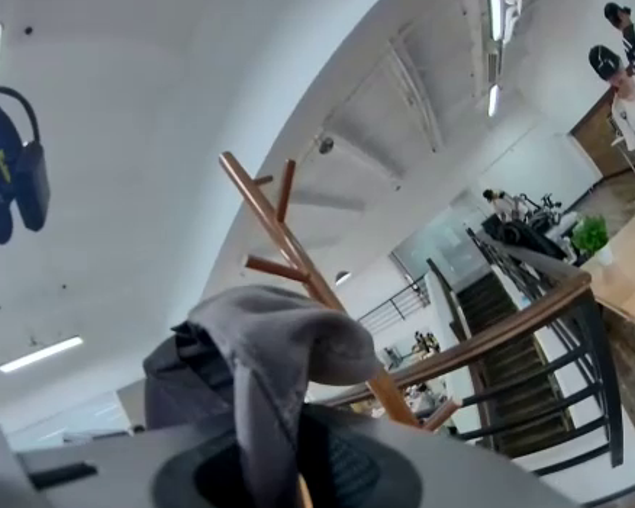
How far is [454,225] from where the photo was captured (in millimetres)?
6137

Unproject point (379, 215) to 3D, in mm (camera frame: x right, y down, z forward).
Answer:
(1842, -1174, 6591)

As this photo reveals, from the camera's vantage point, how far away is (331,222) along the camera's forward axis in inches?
228.54

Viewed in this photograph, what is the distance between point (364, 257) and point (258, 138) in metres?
6.32

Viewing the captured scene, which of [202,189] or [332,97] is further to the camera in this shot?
[202,189]

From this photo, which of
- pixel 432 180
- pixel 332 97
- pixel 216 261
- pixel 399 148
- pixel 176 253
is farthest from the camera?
pixel 432 180

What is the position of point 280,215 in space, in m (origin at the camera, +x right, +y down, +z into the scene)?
(-0.065, -0.069, 0.389)

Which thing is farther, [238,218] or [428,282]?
[428,282]

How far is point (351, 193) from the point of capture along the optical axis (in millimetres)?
5292

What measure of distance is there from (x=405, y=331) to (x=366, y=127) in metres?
5.65

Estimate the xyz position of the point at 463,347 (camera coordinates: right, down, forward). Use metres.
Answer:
(0.522, 0.306, 0.654)

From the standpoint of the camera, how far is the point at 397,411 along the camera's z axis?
0.23 metres

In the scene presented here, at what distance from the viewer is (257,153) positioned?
1140 millimetres

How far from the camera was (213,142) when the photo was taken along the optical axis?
1459 mm

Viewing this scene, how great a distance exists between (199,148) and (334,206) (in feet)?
12.71

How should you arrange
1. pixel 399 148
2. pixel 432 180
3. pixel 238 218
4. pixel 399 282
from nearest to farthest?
1. pixel 238 218
2. pixel 399 148
3. pixel 432 180
4. pixel 399 282

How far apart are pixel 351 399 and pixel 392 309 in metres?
6.24

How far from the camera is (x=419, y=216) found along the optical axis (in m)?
6.23

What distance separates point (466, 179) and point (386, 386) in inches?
270.22

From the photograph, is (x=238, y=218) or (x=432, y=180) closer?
(x=238, y=218)

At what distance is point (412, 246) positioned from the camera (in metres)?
6.88

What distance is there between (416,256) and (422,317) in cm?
192.1

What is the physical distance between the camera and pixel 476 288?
5247 millimetres
